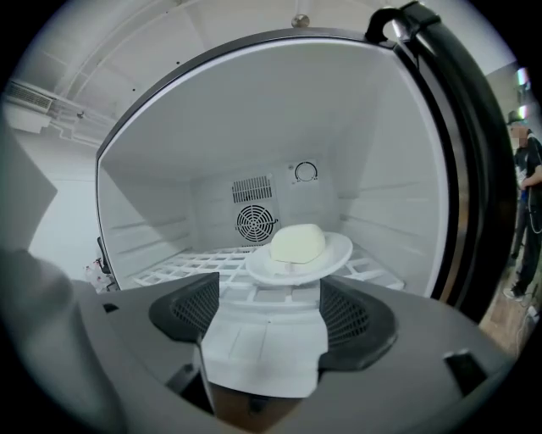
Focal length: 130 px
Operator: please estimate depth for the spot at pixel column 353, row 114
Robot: 10.8 cm
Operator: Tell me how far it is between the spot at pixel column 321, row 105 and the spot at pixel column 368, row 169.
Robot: 8.9 cm
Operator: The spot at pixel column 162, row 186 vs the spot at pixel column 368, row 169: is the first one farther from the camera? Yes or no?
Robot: Yes
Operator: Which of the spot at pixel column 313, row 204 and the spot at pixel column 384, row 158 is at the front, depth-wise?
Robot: The spot at pixel column 384, row 158
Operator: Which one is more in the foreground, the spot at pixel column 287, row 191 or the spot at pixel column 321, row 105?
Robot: The spot at pixel column 321, row 105
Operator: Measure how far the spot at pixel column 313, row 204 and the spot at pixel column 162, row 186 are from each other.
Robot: 32.2 cm
